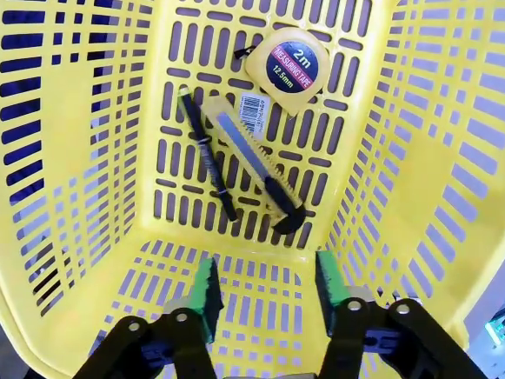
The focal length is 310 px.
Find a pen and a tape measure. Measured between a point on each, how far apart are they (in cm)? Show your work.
Pen: at (191, 109), depth ≈ 26.1 cm
Tape measure: at (288, 65), depth ≈ 22.7 cm
Offset across the image ≈ 8.3 cm
Depth offset = 26.1 − 22.7 = 3.4 cm
Total distance = √(offset across the image² + depth offset²) = √(8.3² + 3.4²) = 9.0 cm
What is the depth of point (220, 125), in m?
0.257
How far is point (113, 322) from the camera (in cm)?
22.3
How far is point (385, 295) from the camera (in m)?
0.178
